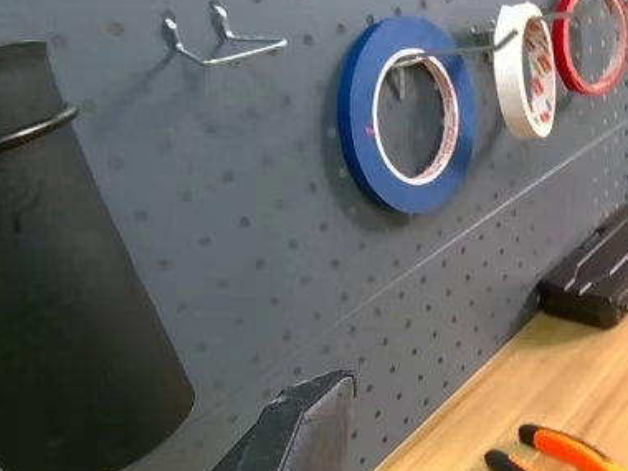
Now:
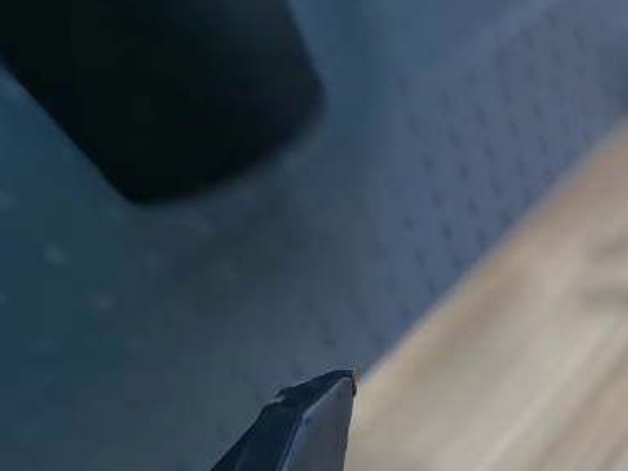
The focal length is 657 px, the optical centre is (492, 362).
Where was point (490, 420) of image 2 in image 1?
out of view
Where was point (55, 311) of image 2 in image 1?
out of view
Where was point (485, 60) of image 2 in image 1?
[366, 316]
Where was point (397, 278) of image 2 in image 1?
out of view
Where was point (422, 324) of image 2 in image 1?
out of view
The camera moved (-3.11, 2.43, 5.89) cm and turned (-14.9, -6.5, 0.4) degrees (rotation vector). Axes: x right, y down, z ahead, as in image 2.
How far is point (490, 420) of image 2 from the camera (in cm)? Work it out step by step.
In image 1: out of view, so can't triangulate
Depth: about 34.3 cm
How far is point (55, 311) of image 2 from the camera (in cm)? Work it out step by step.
In image 1: out of view, so can't triangulate
Depth: about 23.8 cm
